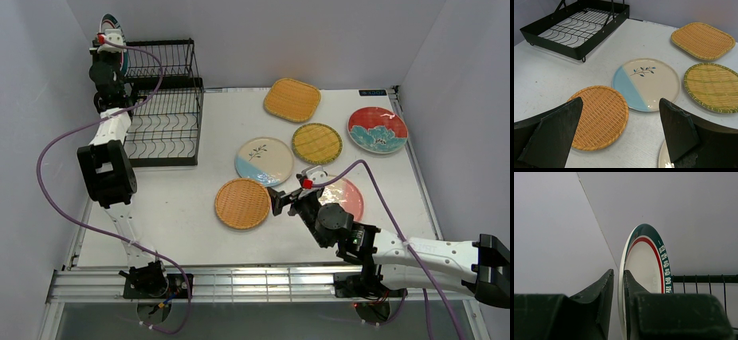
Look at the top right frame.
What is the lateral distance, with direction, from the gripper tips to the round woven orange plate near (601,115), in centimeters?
It comes to 5.9 cm to the left.
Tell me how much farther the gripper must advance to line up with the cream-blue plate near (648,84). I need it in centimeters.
Estimated 18.9 cm.
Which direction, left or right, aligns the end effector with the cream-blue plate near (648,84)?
Pretty sure it's right.
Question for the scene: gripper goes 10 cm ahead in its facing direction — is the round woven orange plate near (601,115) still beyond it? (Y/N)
N.
